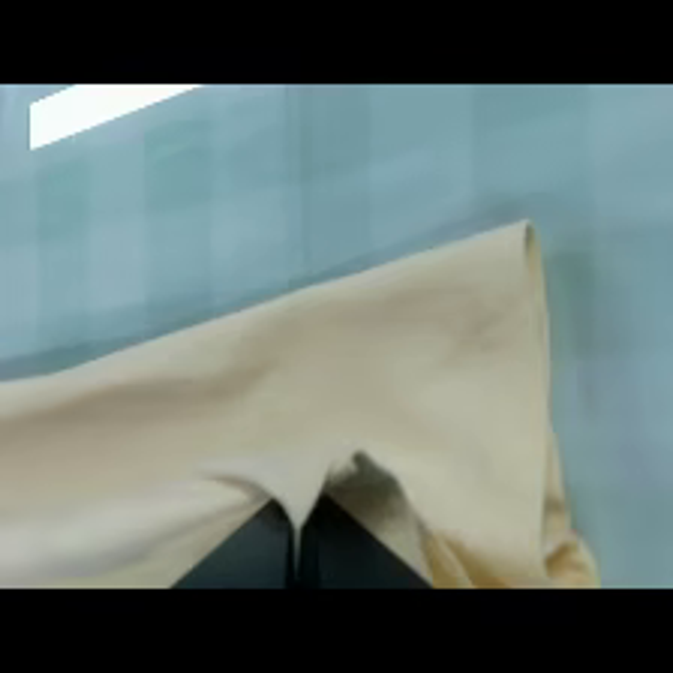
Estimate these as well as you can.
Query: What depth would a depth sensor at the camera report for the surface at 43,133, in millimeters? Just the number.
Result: 372
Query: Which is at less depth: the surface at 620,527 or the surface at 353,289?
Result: surface at 620,527
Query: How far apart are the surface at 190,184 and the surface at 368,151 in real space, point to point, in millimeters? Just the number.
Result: 90
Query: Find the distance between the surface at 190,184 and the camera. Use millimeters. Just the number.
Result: 316
